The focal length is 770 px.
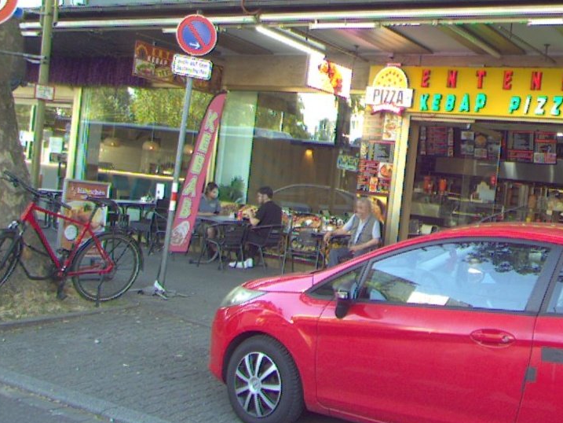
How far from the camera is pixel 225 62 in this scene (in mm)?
13507

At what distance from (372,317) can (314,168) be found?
415 inches

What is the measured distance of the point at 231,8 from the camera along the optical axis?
10298 millimetres

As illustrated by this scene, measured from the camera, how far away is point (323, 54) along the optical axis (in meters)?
11.9

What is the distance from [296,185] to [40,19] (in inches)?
208

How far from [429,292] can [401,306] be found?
0.24 metres

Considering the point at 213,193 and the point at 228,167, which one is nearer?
the point at 213,193

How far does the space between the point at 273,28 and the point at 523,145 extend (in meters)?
5.52

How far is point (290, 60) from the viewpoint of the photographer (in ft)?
41.4

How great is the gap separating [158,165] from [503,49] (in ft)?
39.2

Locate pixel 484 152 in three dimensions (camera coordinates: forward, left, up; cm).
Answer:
(1429, -384, 109)

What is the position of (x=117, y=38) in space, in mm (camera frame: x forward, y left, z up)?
(13541, 2631, 2759)

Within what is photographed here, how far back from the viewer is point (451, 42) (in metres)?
10.1

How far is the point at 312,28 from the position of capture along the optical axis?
31.8ft

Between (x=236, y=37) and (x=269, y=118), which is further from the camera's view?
(x=269, y=118)

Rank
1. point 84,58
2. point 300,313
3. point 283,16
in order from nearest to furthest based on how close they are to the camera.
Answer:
1. point 300,313
2. point 283,16
3. point 84,58

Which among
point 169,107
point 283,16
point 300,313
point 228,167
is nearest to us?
point 300,313

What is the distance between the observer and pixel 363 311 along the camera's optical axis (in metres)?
4.53

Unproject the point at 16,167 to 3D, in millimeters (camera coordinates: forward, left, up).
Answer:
(7862, 2426, 398)

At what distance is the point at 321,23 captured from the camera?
9639mm

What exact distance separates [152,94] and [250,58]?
441 cm

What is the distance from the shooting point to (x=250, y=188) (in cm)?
1366

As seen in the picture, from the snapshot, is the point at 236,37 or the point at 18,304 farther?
the point at 236,37
